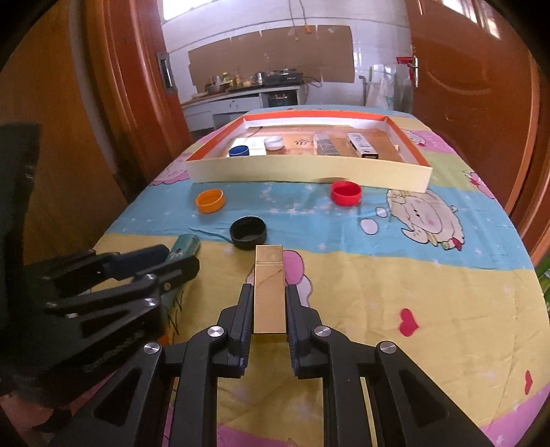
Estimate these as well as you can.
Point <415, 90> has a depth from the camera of 0.72 metres.
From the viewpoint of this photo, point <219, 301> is 0.14 metres away.
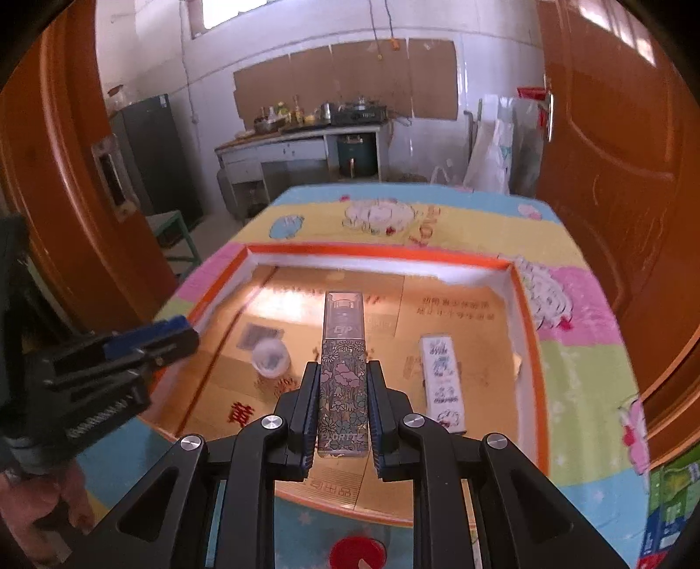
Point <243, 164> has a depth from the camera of 1.68 metres.
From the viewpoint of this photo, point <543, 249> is 0.29 metres away.
